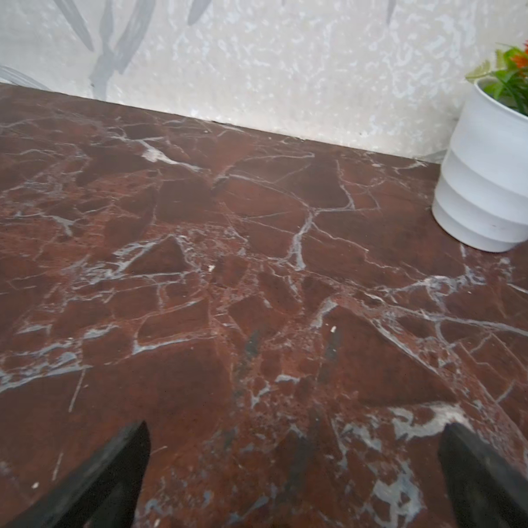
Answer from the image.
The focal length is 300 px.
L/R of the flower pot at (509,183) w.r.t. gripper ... right
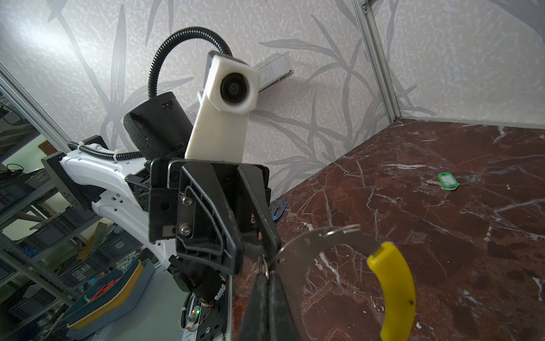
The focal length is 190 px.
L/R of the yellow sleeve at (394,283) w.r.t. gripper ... right
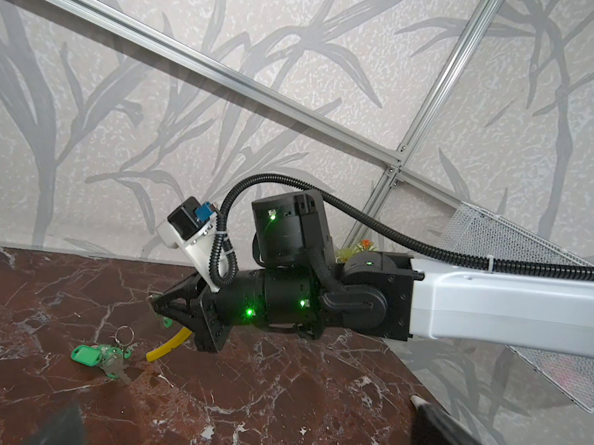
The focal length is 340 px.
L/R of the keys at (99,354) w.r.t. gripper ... left
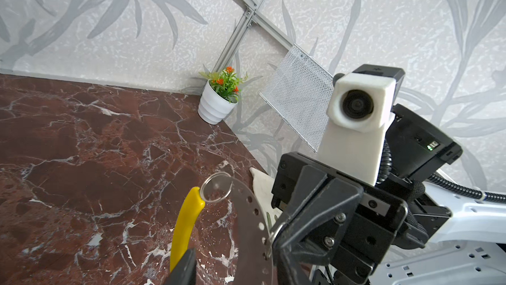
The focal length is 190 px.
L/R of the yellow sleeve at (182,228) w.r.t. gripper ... left
